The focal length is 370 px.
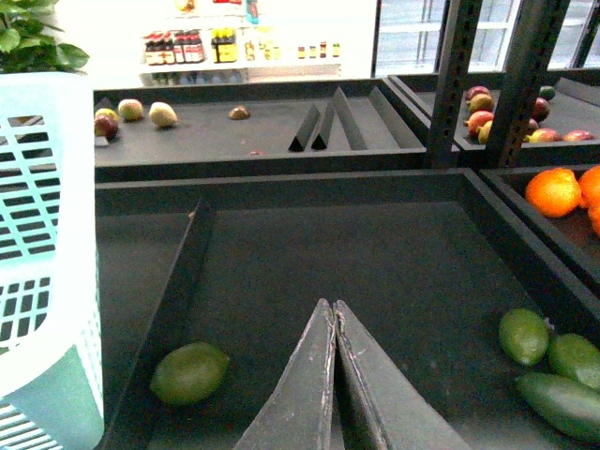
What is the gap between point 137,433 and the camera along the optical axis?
1.328 ft

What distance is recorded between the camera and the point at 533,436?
1.374 ft

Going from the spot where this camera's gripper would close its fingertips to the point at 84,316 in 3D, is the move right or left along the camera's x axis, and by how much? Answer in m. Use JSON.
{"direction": "left", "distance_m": 0.111}

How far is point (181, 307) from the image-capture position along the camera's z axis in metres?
0.574

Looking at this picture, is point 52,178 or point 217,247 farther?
point 217,247

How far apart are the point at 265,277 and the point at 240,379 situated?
0.678 ft

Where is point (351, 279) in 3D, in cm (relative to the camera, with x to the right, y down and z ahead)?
(8.8, 8.7, 64.5)

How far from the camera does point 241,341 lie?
0.536 meters

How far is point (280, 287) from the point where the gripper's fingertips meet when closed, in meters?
0.540

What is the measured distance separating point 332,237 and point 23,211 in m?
0.513

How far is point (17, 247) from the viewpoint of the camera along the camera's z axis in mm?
378

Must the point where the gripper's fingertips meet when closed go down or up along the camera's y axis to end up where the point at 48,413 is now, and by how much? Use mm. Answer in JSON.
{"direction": "down", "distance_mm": 77}

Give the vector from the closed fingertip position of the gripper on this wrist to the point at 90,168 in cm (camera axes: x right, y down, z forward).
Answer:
(-14.5, -6.2, 14.1)

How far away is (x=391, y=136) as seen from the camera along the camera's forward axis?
1.146m

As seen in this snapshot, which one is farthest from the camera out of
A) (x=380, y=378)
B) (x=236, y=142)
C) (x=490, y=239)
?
(x=236, y=142)

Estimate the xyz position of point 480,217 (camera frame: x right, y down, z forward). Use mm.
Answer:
(365, -25, 753)

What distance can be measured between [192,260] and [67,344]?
50.2 centimetres

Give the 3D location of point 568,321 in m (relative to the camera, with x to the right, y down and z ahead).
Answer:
(0.378, 0.129, 0.521)

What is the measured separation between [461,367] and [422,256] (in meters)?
0.241

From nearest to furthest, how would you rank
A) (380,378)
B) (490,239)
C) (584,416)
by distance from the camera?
(380,378)
(584,416)
(490,239)

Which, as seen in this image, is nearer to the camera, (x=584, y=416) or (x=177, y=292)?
(x=584, y=416)

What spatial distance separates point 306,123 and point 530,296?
2.709 feet

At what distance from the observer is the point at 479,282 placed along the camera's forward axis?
0.632 meters

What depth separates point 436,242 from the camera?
73.3cm

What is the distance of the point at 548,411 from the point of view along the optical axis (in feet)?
1.358

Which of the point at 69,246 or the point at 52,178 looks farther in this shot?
the point at 52,178

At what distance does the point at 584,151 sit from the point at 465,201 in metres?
0.352
